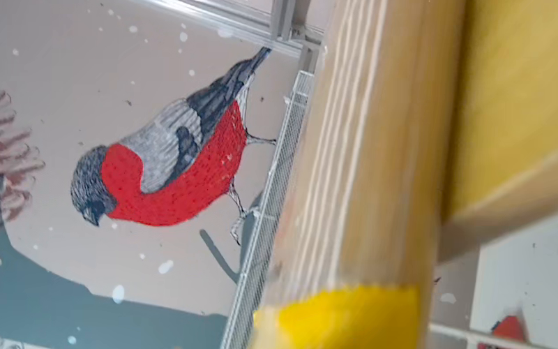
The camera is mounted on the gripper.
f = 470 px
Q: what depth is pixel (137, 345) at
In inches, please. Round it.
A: 29 inches
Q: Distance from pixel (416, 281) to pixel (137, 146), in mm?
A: 768 millimetres
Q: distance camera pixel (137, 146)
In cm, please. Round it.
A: 80 centimetres
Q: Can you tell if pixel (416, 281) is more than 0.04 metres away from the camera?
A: yes
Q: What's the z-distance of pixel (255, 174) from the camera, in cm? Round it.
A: 80 centimetres
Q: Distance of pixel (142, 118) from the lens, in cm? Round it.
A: 81 centimetres
